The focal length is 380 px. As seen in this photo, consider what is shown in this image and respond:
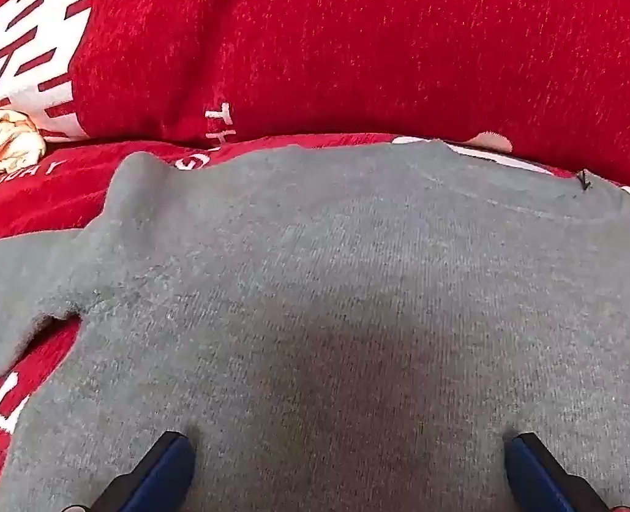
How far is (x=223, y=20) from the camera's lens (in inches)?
11.30

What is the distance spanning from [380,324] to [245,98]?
28.1cm

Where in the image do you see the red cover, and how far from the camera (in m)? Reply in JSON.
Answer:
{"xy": [407, 20], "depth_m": 0.244}

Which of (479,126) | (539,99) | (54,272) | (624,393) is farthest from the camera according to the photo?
(479,126)

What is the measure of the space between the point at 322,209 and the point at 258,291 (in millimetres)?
69

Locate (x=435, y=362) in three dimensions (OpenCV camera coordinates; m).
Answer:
(0.040, 0.035, 0.117)

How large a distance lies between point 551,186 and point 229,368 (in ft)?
0.82

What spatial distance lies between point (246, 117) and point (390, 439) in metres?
0.33

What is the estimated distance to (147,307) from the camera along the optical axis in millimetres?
144

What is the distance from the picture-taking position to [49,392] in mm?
120

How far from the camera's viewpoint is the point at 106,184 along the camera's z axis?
0.32 m

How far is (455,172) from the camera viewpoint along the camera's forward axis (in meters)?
0.24

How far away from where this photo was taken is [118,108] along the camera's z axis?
35.2 cm

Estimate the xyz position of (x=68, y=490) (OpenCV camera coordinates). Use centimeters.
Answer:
(-8.9, 7.5, 9.1)

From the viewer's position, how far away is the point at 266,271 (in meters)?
0.16

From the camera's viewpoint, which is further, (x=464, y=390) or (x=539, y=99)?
(x=539, y=99)

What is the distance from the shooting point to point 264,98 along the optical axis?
1.073ft

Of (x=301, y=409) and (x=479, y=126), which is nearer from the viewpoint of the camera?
(x=301, y=409)
